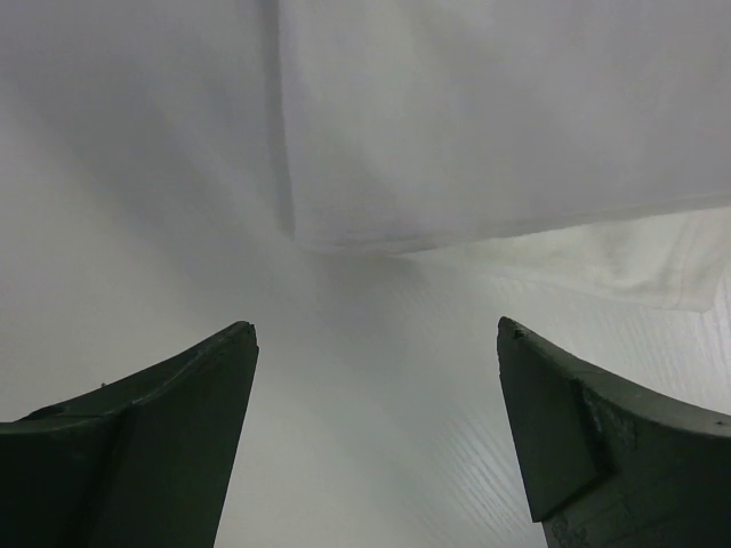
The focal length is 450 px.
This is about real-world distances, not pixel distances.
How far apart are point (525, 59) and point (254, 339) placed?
131 millimetres

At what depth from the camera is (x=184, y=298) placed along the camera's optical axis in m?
0.194

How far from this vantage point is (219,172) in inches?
6.64

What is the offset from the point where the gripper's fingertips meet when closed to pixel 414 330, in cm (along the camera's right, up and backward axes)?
(1.8, -0.6, -5.1)

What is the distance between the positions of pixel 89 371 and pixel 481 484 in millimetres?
213

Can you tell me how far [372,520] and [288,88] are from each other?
0.782 ft

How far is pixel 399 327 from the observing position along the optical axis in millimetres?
199

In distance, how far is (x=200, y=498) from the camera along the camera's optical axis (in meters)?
0.103

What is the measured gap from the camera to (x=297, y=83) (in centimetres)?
15.4

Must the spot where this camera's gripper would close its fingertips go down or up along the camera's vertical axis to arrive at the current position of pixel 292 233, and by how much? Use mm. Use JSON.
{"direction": "up", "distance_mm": 36}

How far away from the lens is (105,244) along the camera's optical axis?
183mm

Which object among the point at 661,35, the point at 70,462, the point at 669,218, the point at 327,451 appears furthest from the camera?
the point at 327,451

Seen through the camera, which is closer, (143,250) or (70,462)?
(70,462)

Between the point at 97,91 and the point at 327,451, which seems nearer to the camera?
the point at 97,91

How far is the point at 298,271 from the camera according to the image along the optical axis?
0.187m

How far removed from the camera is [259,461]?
241 mm

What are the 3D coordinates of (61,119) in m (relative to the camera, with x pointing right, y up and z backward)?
(-0.113, 0.057, -0.160)

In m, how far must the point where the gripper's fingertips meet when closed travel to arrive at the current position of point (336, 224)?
0.050

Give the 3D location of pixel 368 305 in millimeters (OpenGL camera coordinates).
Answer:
(-1, -13, -194)

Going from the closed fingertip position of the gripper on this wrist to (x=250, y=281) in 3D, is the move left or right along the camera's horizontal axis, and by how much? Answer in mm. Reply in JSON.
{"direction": "left", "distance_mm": 52}

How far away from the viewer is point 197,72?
0.500 ft

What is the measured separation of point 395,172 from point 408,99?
0.026 m

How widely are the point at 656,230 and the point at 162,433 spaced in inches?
7.27

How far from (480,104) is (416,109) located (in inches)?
0.88

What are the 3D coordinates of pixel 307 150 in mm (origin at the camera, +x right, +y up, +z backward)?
(-23, 46, -164)

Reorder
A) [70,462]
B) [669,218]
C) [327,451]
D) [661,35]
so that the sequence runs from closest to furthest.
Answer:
[70,462] → [661,35] → [669,218] → [327,451]

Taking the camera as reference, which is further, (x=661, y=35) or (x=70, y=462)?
(x=661, y=35)
